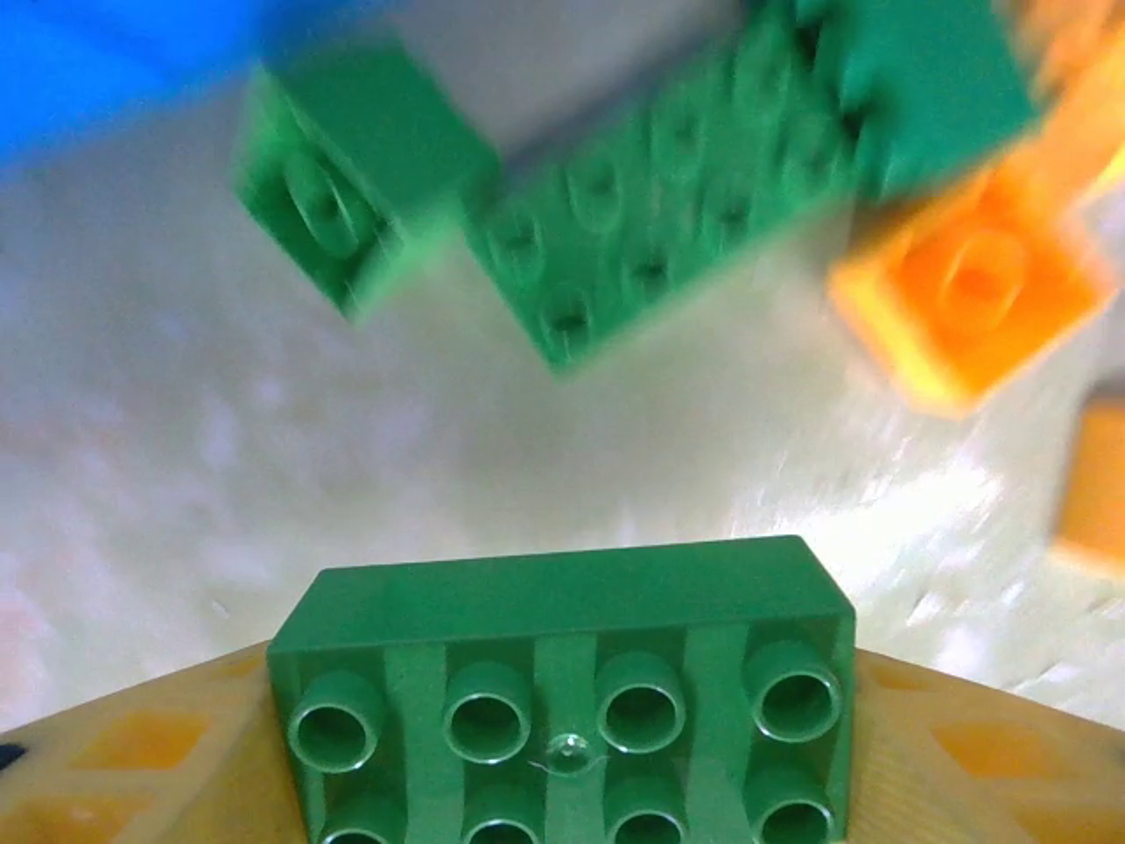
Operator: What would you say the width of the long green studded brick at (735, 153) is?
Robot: Roughly 1.1 inches
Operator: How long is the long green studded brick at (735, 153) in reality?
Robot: Roughly 2.5 inches
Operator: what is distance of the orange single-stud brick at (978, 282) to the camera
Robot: Roughly 4.7 inches
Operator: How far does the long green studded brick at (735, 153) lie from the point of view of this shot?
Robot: Roughly 4.6 inches
